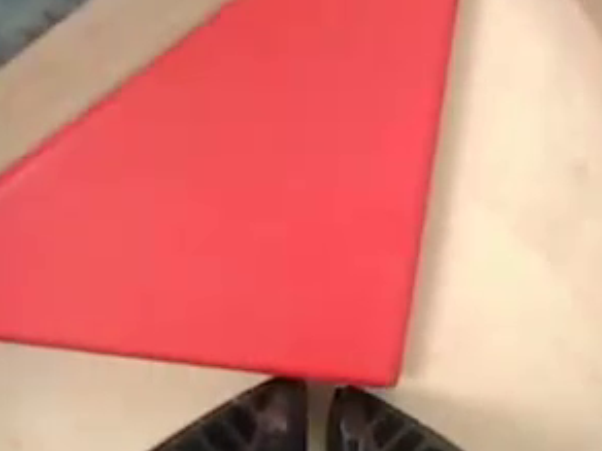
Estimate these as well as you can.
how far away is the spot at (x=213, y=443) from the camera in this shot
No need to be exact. Roughly 109 mm from the viewpoint.
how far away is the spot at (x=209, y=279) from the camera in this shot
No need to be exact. Roughly 124 mm from the viewpoint.
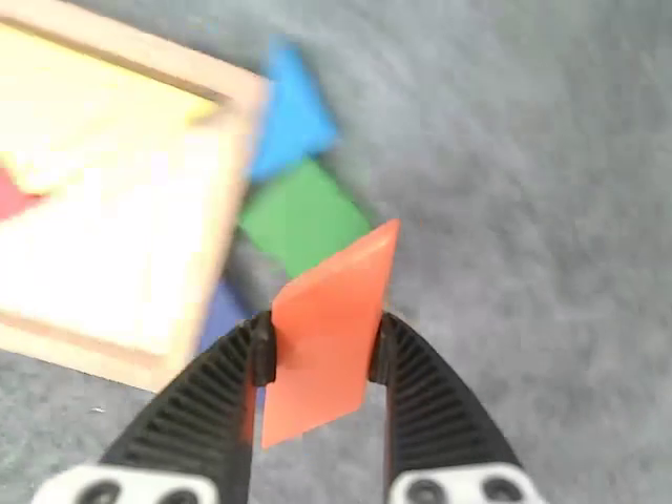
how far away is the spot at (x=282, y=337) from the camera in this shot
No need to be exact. Roughly 123 mm from the viewpoint.
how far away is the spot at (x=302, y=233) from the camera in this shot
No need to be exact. Roughly 174 mm from the viewpoint.
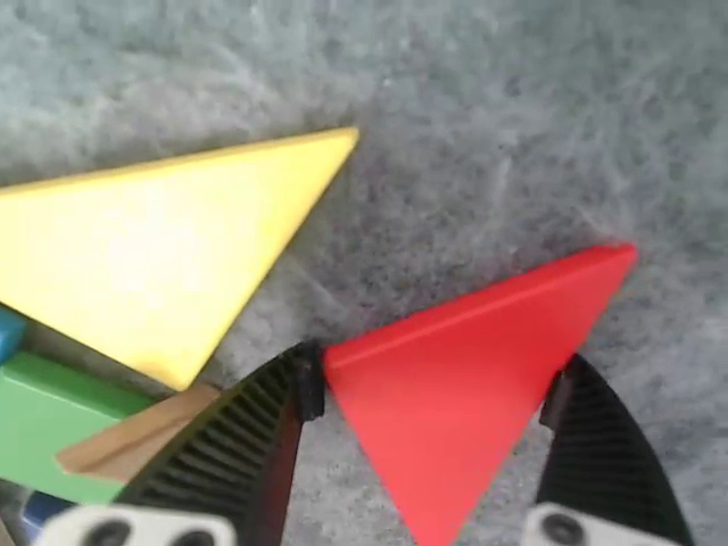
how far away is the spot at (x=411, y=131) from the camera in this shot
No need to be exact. Roughly 101 mm from the viewpoint.
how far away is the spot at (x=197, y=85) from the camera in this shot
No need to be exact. Roughly 99 mm from the viewpoint.
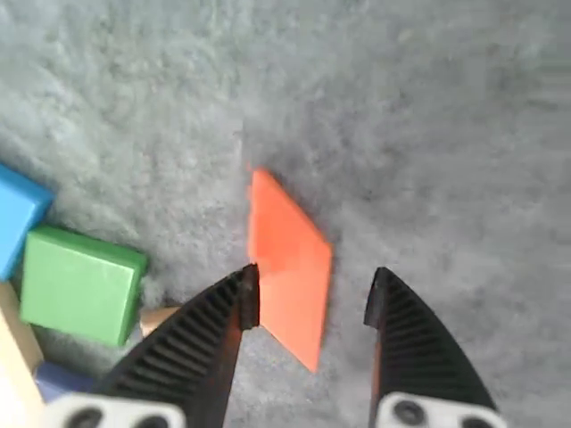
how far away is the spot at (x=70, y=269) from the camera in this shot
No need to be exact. Roughly 135 mm from the viewpoint.
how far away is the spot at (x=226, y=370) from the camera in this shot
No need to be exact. Roughly 97 mm from the viewpoint.
